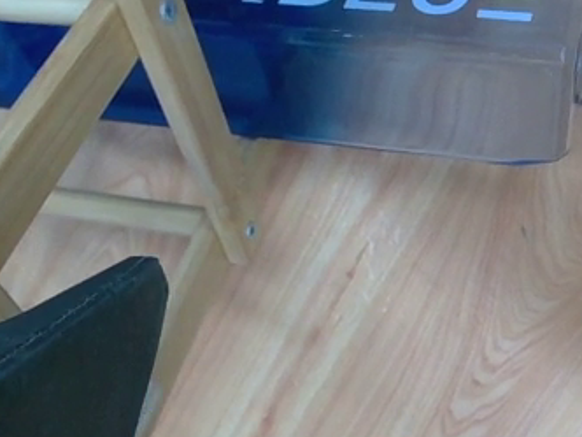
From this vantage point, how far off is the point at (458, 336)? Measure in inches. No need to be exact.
14 inches or so.

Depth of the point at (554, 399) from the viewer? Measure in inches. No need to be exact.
Around 14 inches.

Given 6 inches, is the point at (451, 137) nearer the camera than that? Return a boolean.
False

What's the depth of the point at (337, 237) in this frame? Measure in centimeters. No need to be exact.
Roughly 38 centimeters.

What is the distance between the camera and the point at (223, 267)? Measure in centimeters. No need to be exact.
The camera is 30 centimeters from the point at (223, 267).

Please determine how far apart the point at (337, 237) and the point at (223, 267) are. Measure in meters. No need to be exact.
0.09 meters or so.

